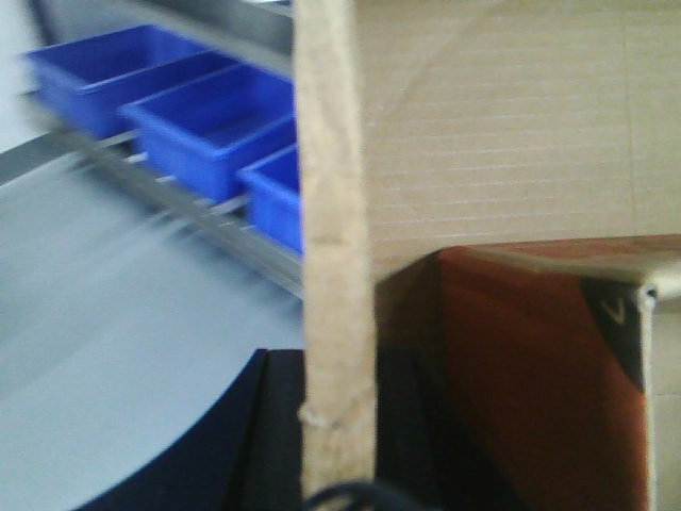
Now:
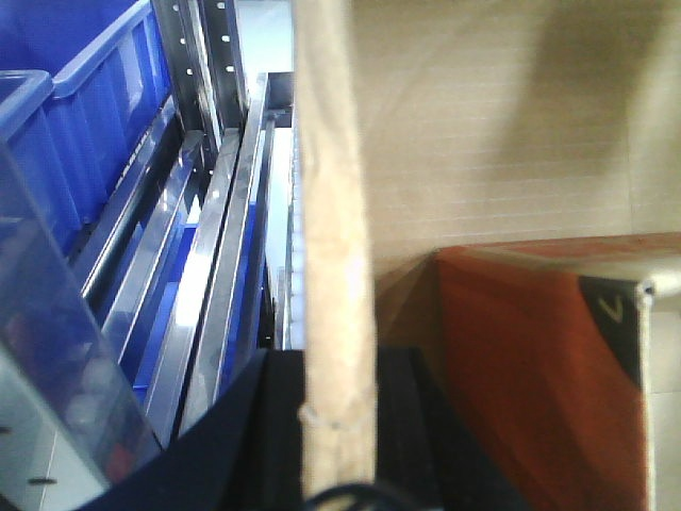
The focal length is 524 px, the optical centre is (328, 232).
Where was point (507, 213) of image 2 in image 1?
[510, 214]
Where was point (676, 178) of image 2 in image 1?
[680, 179]
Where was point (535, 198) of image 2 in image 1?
[539, 199]
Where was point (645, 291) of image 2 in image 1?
moved
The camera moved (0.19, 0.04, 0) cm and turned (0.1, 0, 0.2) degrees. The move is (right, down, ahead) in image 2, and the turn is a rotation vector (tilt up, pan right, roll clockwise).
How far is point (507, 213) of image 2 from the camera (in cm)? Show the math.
In image 1: (510, 214)
Lens distortion: small
Without the rotation = (510, 214) rotated by (-0.1, 0, -0.2) degrees = (510, 214)
Shift in x = 510 - 507 = 3 px, too small to triangulate
Estimated depth ≈ 25.9 cm
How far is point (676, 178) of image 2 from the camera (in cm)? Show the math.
In image 1: (680, 179)
Lens distortion: small
Without the rotation = (680, 179) rotated by (-0.1, 0, -0.2) degrees = (680, 179)
Shift in x = 680 - 676 = 4 px, too small to triangulate
Estimated depth ≈ 26.7 cm
